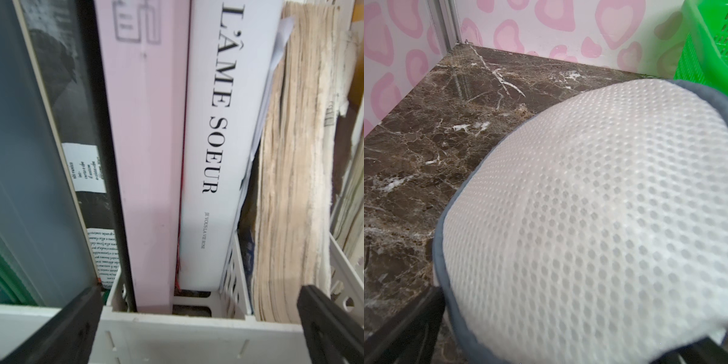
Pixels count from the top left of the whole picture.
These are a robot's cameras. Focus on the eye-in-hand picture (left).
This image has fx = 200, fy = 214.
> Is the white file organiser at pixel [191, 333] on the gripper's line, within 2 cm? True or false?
False
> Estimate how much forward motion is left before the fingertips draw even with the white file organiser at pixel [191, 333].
6 mm
